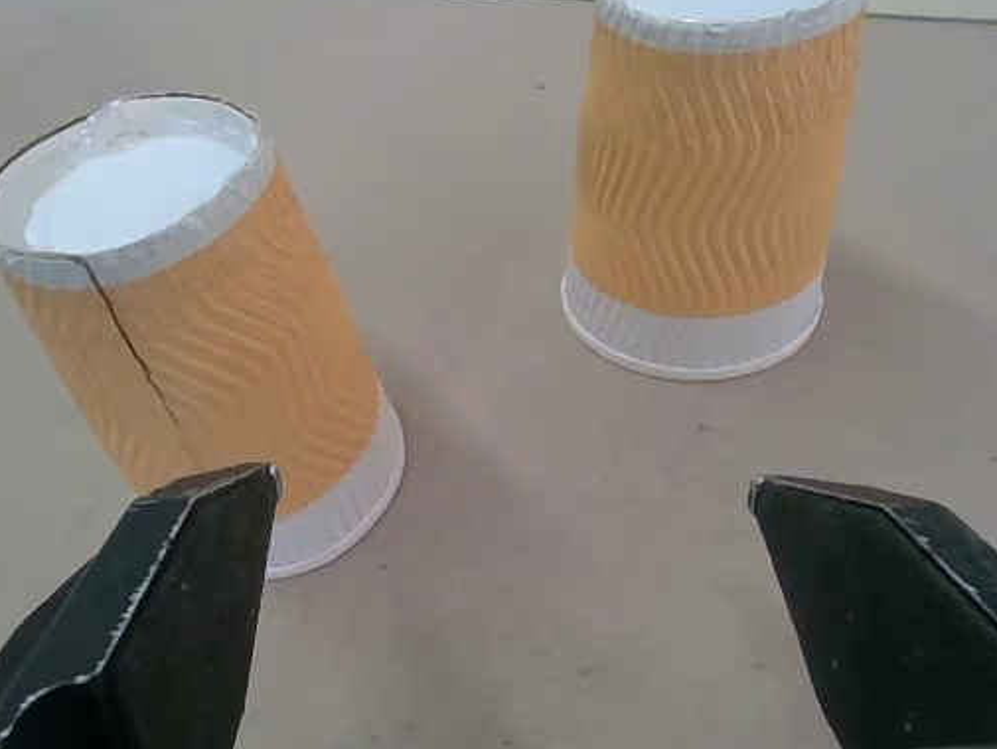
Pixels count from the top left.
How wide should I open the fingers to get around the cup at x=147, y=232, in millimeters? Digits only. 57
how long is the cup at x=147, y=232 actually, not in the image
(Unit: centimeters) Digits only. 10.6
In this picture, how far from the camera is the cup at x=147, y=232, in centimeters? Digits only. 13.0
